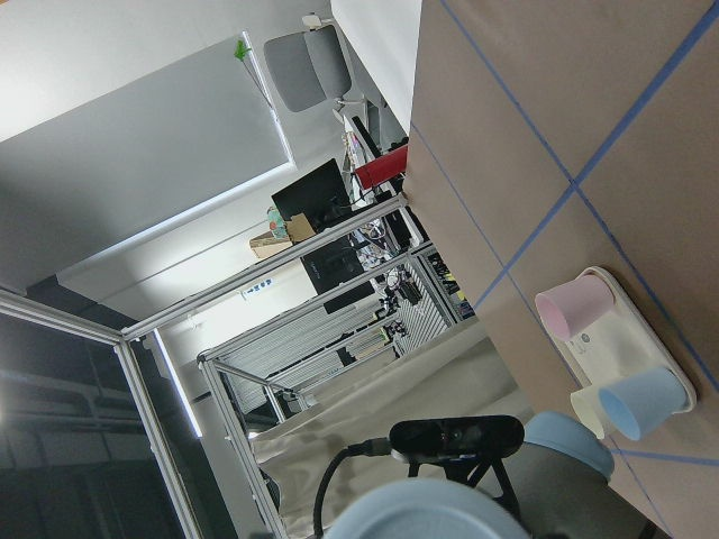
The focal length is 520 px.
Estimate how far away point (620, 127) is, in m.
0.55
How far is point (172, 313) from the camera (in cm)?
149.1
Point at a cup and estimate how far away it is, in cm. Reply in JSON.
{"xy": [570, 305], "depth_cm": 69.8}
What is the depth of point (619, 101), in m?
0.53
